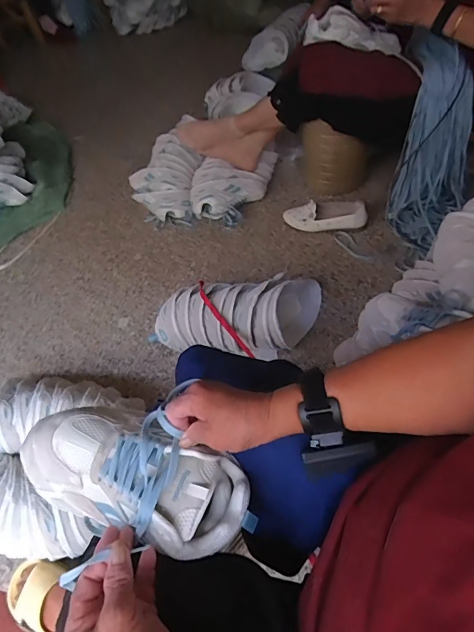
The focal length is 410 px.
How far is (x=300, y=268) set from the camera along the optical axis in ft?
3.729

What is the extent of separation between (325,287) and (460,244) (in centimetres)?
39.2

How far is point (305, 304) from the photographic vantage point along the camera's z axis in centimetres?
102.5

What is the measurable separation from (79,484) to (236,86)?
1.526m

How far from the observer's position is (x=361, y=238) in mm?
1151

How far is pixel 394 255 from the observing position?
1100 mm

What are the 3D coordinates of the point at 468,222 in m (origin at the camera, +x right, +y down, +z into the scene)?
(0.429, -0.172, 0.753)

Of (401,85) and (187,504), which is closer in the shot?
(187,504)

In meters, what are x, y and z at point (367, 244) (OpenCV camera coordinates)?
(0.365, -0.201, 1.138)

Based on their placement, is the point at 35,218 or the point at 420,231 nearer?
the point at 420,231

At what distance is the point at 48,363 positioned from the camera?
106.2 centimetres

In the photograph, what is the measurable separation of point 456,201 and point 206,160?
0.755 meters

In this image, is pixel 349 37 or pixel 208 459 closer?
pixel 208 459

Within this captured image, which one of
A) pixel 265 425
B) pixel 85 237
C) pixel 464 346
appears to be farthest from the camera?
pixel 85 237

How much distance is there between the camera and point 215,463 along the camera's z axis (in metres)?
0.417

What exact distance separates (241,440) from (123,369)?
0.714 m

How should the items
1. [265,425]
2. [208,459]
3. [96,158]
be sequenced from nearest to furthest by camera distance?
[265,425] → [208,459] → [96,158]

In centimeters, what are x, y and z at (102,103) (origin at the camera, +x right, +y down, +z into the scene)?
(-62.5, -98.7, 188.9)

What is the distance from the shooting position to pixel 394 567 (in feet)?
0.876

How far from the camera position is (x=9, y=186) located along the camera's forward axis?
1.420 metres

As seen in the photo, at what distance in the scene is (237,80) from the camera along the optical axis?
1.513 meters

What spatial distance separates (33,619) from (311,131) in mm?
1264

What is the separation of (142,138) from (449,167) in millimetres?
1107
